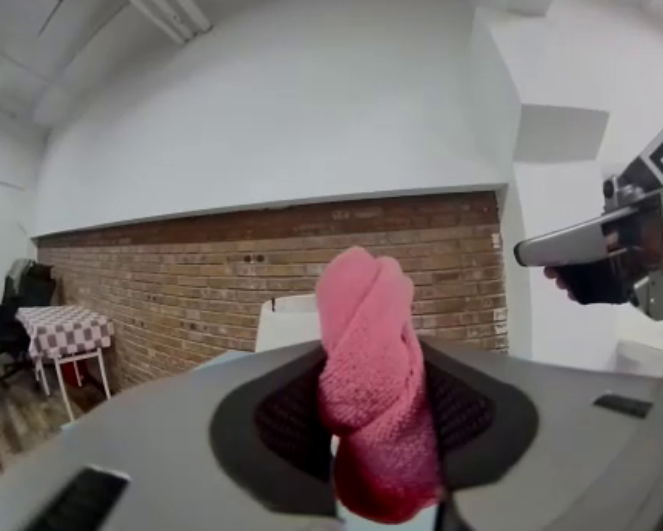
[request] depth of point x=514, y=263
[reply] About 27.8 in.
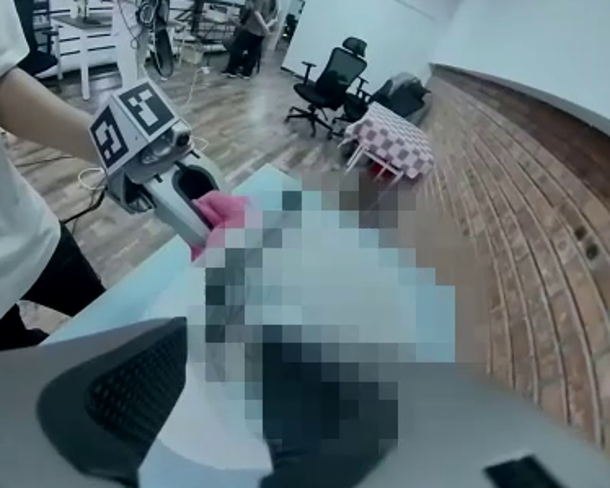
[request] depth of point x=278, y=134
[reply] About 96.6 in.
